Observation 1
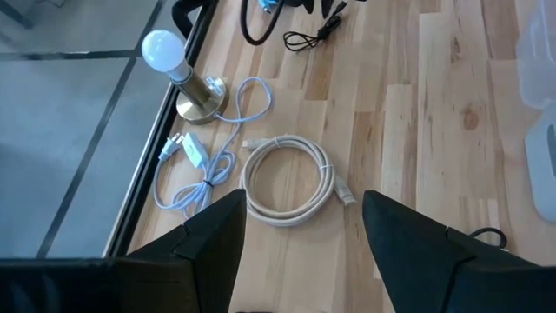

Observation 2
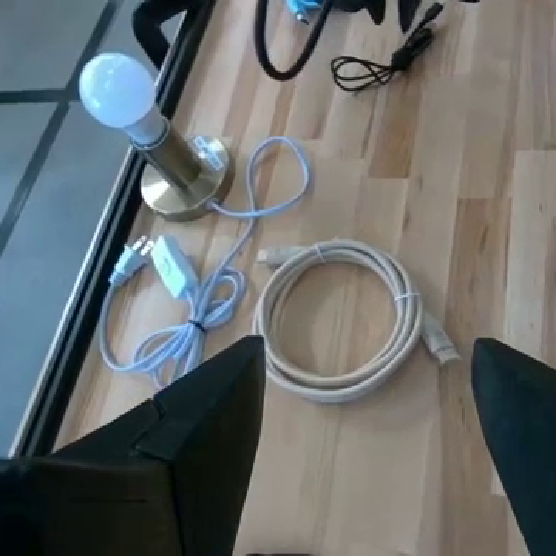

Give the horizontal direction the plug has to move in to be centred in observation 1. right
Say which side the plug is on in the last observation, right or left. left
